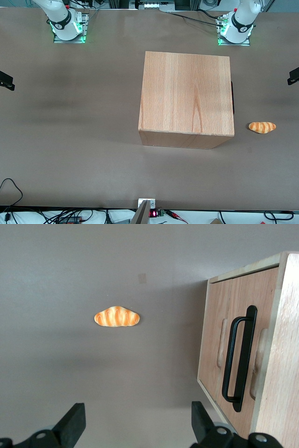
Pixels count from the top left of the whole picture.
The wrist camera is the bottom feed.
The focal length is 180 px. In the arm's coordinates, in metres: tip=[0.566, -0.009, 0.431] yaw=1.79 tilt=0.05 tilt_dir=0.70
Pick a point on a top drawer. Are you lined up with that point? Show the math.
Top drawer: at (268, 317)
Where the gripper would land: (143, 326)
Gap right in the image ~ 0.198 m
Gap up in the image ~ 0.057 m
Image right, in the arm's axes = (cos(yaw), sin(yaw)) = (cos(1.79), sin(1.79)) = (-0.217, 0.976)
Image up, in the arm's axes = (-sin(yaw), cos(yaw)) = (-0.976, -0.217)
Move = gap right * image right + gap up * image up = 0.198 * (-0.217, 0.976) + 0.057 * (-0.976, -0.217) = (-0.099, 0.181) m
Goal = tip + move = (0.566, -0.009) + (-0.099, 0.181) = (0.467, 0.172) m
Distance to move = sqrt((-0.099)**2 + 0.181**2) = 0.206 m
Lined up (within 0.02 m)? 0.206 >= 0.02, so no
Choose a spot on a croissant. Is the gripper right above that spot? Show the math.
Croissant: at (116, 316)
Where the gripper would land: (143, 326)
Gap right in the image ~ -0.076 m
Gap up in the image ~ 0.036 m
Image right, in the arm's axes = (cos(yaw), sin(yaw)) = (cos(1.79), sin(1.79)) = (-0.217, 0.976)
Image up, in the arm's axes = (-sin(yaw), cos(yaw)) = (-0.976, -0.217)
Move = gap right * image right + gap up * image up = -0.076 * (-0.217, 0.976) + 0.036 * (-0.976, -0.217) = (-0.019, -0.082) m
Goal = tip + move = (0.566, -0.009) + (-0.019, -0.082) = (0.547, -0.091) m
Distance to move = sqrt((-0.019)**2 + (-0.082)**2) = 0.084 m
Lined up (within 0.02 m)? 0.084 >= 0.02, so no
